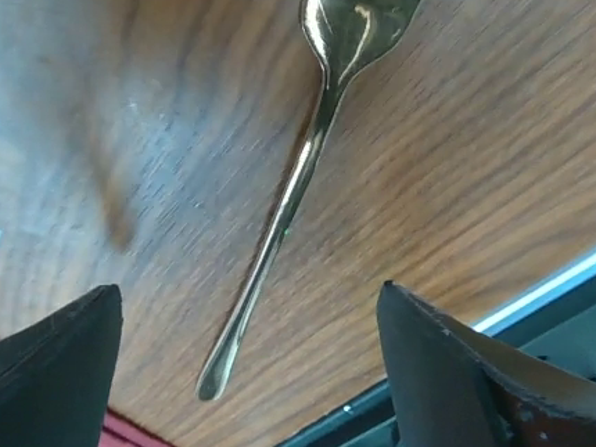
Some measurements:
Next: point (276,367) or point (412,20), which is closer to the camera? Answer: point (412,20)
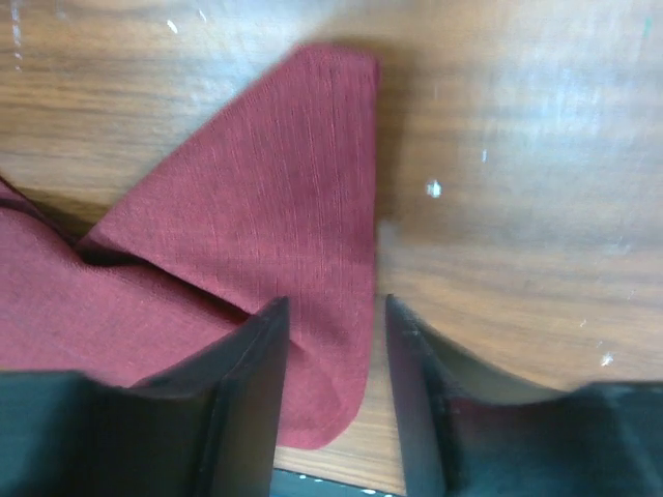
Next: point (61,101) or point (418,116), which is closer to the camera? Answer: point (418,116)
